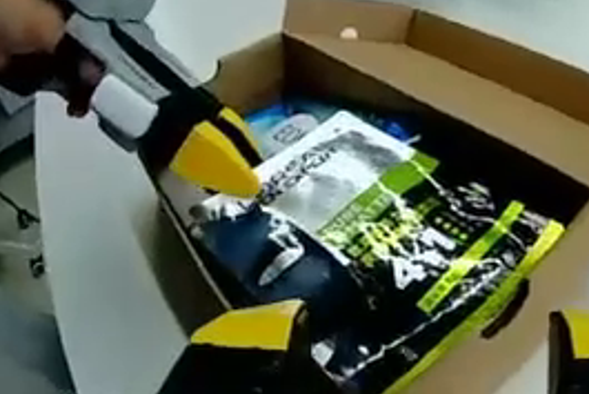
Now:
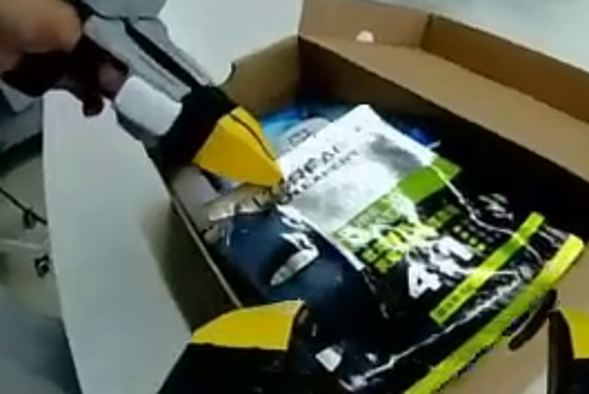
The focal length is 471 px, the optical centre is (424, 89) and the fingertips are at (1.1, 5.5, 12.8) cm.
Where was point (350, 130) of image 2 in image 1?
[329, 129]
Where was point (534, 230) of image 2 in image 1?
[515, 218]
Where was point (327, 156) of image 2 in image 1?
[308, 156]
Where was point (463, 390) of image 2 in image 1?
[442, 379]
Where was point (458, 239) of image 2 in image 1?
[441, 230]
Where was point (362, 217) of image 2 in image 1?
[344, 214]
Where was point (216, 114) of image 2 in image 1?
[193, 119]
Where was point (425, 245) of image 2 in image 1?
[409, 238]
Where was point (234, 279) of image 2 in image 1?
[222, 278]
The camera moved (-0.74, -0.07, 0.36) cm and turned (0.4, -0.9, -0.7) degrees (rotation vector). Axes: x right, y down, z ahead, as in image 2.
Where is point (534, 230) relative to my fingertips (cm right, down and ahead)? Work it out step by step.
Match in image 1: (515, 218)
Lens distortion: too large to triangulate
Depth by eye ≈ 21.0 cm
Right of the camera ≈ 5.2 cm
Down from the camera ≈ 6.6 cm
Offset = (right, down, depth) - fingertips = (5.2, 6.6, 21.0) - (1.1, 5.5, 12.8) = (4.1, 1.1, 8.2) cm
Between the fingers? no
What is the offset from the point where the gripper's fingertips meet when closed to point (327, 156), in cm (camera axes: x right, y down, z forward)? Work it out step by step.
Match in image 1: (308, 156)
Lens distortion: too large to triangulate
Depth by eye ≈ 26.3 cm
Right of the camera = (x - centre x) * depth / focal length = (327 - 424) * 26.3 / 471 = -5.4 cm
Down from the camera = (y - centre y) * depth / focal length = (156 - 89) * 26.3 / 471 = 3.7 cm
Offset = (right, down, depth) - fingertips = (-5.4, 3.7, 26.3) - (1.1, 5.5, 12.8) = (-6.5, -1.8, 13.5) cm
Between the fingers? no
